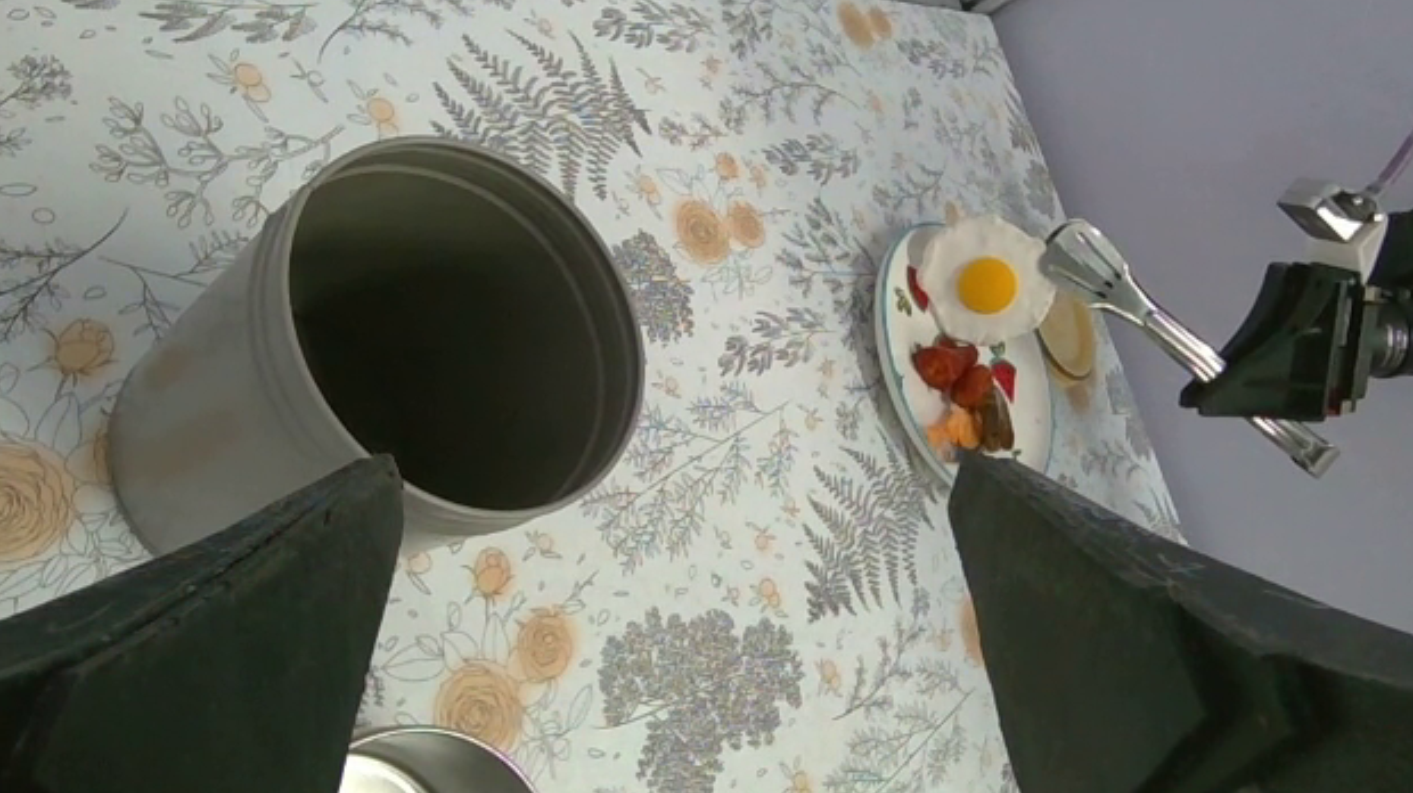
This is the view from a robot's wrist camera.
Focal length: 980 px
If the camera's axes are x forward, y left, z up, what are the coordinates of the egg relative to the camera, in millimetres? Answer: (663, -195, 53)
